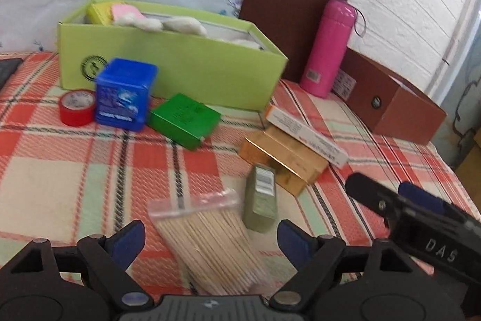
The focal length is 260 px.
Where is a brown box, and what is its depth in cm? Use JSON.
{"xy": [296, 164], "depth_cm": 26.1}
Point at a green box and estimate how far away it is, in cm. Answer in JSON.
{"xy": [211, 71], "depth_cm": 29.9}
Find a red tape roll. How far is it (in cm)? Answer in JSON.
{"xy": [78, 104], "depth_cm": 24.1}
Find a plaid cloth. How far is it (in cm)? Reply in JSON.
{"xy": [18, 177], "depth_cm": 18.1}
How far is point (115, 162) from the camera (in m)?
0.223
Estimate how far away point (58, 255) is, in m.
0.083
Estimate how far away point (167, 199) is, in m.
0.211
